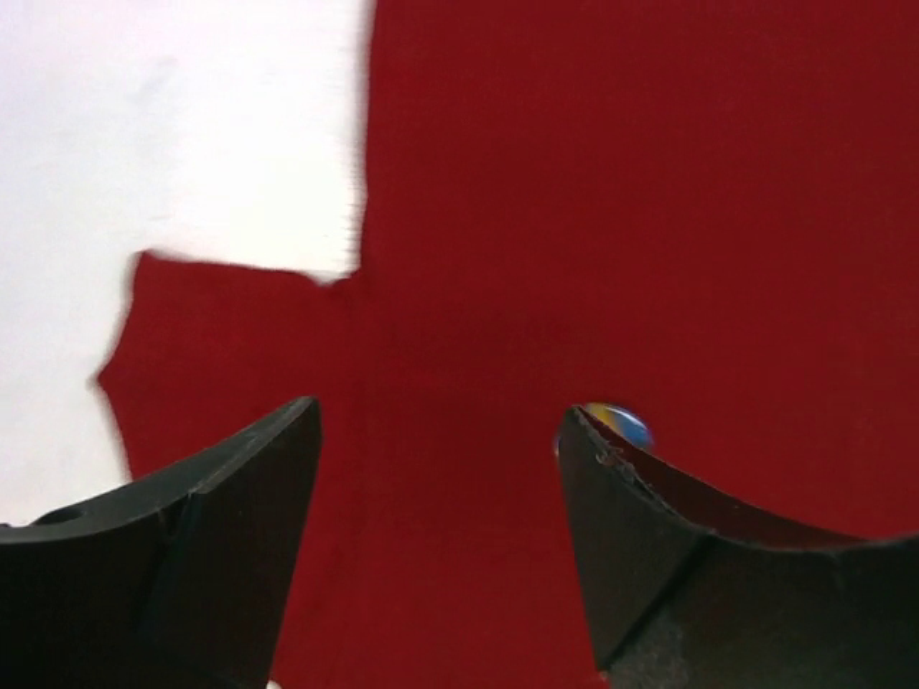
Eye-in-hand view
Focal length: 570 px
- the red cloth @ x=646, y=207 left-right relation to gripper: right
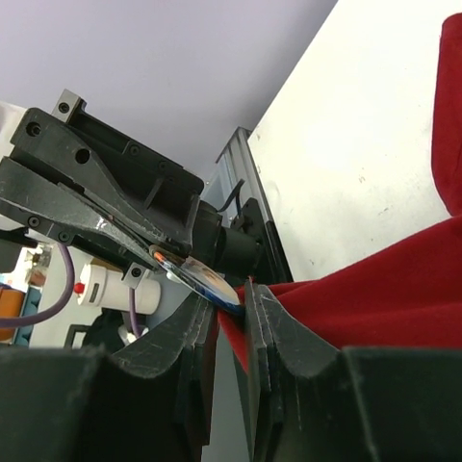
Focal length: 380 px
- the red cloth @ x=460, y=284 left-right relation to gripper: right
